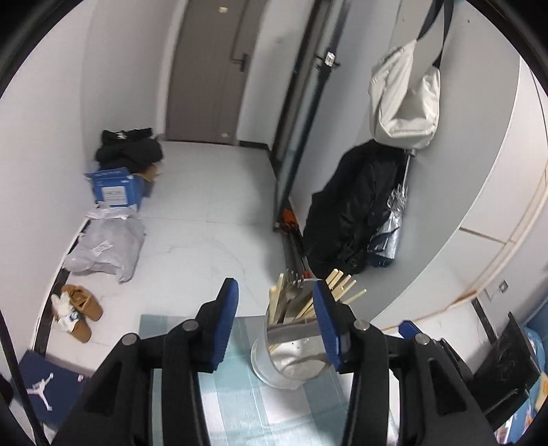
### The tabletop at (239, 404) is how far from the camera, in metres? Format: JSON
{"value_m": 0.255}

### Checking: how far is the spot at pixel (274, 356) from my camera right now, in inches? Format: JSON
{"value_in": 9.4}

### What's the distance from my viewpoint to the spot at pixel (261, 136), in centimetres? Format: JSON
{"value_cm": 228.3}

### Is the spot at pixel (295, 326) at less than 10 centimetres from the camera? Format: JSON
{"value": false}

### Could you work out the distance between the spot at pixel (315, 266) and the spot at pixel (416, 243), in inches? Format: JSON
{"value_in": 12.9}

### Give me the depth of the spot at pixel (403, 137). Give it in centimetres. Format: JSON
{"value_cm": 36.9}

